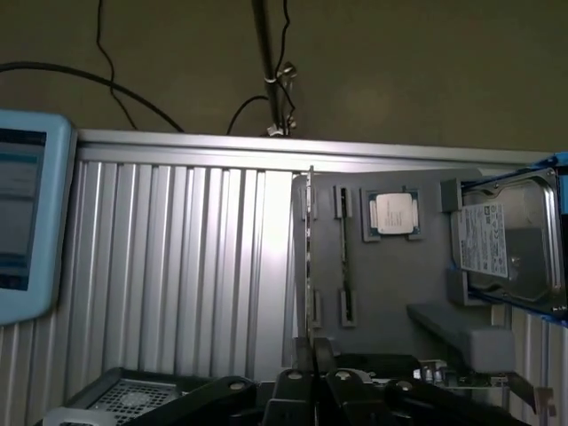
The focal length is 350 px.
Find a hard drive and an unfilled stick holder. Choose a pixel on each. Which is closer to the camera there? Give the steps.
Hard drive: pixel (502, 245), depth ≈ 27.8 cm
Unfilled stick holder: pixel (319, 309), depth ≈ 36.6 cm
Comparison: 27.8 < 36.6
Closer: hard drive
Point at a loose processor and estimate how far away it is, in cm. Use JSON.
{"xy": [394, 213], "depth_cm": 36.3}
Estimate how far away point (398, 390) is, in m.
0.098
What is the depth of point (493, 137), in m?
1.215
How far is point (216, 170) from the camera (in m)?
0.391
